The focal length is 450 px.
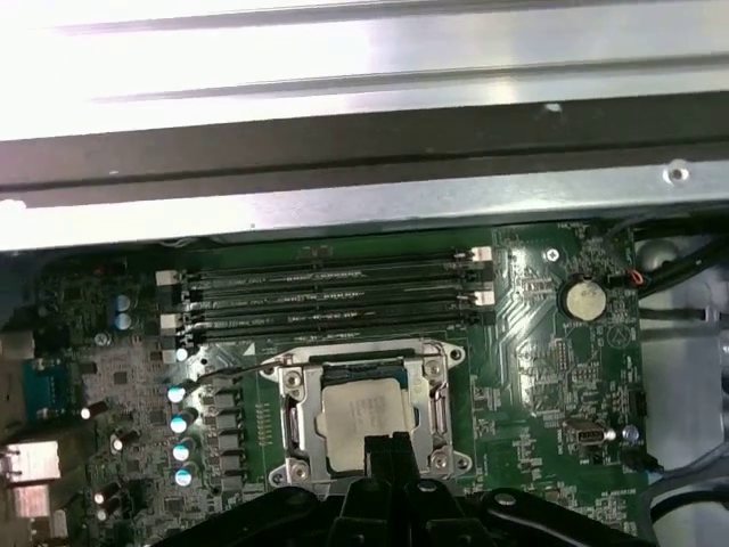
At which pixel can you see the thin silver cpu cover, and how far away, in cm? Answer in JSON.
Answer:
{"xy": [297, 415], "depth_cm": 22.0}

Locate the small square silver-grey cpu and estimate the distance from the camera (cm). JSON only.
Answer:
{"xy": [363, 410], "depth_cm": 21.9}

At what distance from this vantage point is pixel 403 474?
0.413 ft

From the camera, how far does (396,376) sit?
0.22 meters

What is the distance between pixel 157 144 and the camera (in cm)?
7.6

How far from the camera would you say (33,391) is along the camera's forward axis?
8.45 inches

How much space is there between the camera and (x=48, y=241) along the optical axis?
0.08m

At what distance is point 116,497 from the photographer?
0.721 feet

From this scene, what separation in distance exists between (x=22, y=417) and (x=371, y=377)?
0.17 m

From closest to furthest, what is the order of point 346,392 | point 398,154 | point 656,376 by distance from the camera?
point 398,154 < point 346,392 < point 656,376

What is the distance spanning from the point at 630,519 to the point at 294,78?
0.963ft

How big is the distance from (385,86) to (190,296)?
0.15 metres

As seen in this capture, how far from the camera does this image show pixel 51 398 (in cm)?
21.9

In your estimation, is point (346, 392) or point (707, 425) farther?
point (707, 425)

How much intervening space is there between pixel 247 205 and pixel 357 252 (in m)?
0.15

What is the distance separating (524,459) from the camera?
0.23 m

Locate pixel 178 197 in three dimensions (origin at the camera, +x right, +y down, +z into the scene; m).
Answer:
(-0.031, -0.014, 0.077)

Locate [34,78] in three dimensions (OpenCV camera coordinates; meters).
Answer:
(-0.179, -0.109, 0.244)

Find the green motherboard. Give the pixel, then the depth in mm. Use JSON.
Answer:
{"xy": [537, 376], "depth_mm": 229}

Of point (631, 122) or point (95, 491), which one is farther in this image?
point (95, 491)
